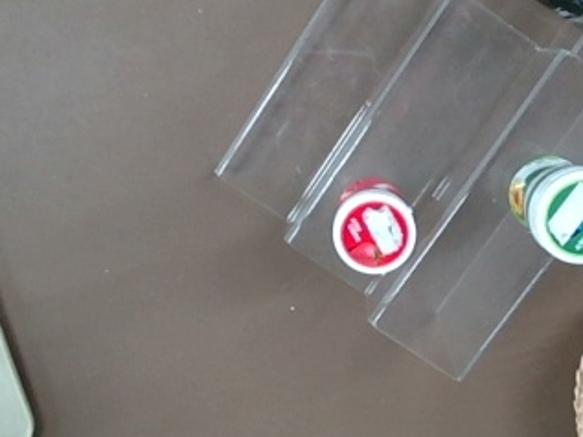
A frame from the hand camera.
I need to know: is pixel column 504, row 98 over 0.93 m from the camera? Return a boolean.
false
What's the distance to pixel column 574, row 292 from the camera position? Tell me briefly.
Around 0.608 m.
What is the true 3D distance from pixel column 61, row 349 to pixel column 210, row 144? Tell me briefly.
Roughly 0.226 m.
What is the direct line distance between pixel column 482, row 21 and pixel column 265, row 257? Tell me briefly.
I'd say 0.264 m.
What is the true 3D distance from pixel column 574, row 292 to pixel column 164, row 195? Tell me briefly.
Just about 0.357 m.
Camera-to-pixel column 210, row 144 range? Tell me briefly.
It's 0.607 m away.
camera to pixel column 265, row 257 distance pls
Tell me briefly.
Pixel column 265, row 257 sits about 0.623 m away.
